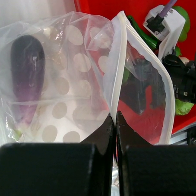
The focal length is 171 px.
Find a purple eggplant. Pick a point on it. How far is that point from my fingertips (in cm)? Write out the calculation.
Where the fingertips would meet: at (113, 112), depth ≈ 14.9 cm
Purple eggplant: at (26, 75), depth ≈ 27.1 cm
Ahead = object depth − fingertip depth = 27.1 − 14.9 = 12.2 cm
Right of the fingertips ≈ -13.9 cm
Down from the fingertips ≈ -4.5 cm
Total distance = √(ahead² + right² + down²) = √(12.2² + (-13.9)² + (-4.5)²) = 19.0 cm
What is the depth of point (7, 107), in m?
0.271
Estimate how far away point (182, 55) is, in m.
0.437
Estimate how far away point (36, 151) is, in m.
0.035
